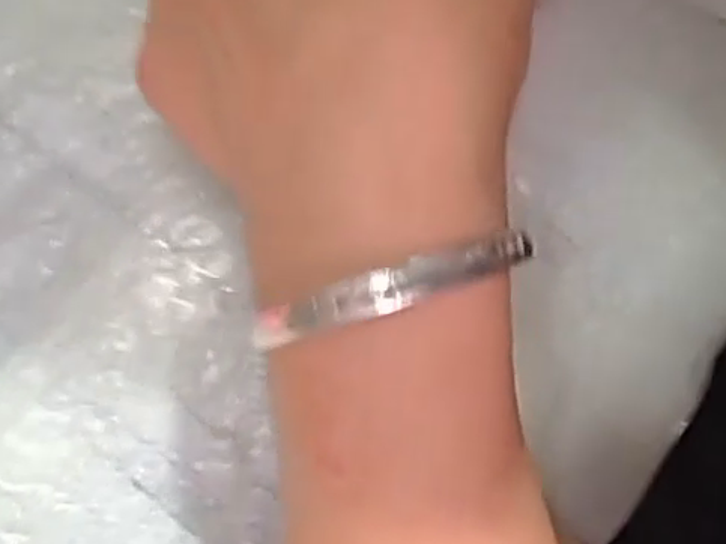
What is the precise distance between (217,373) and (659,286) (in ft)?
0.39

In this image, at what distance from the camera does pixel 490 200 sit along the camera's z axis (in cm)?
15.0

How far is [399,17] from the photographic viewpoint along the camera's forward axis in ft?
0.52

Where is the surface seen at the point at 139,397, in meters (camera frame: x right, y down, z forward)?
(-0.058, 0.032, 0.225)

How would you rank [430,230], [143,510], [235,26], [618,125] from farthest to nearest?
[618,125] > [143,510] > [235,26] > [430,230]

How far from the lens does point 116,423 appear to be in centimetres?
22.4

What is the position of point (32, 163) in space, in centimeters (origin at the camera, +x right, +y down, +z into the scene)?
(-9.0, -3.0, 23.3)

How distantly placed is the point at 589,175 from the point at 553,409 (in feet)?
0.21

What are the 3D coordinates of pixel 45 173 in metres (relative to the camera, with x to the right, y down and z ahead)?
(-0.086, -0.027, 0.233)

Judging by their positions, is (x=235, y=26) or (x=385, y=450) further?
(x=235, y=26)

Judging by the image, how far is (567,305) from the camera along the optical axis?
23.7 cm

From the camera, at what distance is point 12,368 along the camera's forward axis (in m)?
0.22

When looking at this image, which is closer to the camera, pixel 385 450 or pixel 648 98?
pixel 385 450

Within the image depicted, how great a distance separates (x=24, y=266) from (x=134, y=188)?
0.04m

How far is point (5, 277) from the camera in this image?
0.23 m

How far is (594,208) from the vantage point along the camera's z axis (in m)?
0.24

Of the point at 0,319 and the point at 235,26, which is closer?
the point at 235,26

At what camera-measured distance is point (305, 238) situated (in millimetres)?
147

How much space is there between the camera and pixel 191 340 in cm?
22.9

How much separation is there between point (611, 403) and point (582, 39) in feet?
0.33

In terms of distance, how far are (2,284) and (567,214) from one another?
15.2cm

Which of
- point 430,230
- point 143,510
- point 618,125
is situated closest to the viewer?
point 430,230

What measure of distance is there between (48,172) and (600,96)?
0.15 m
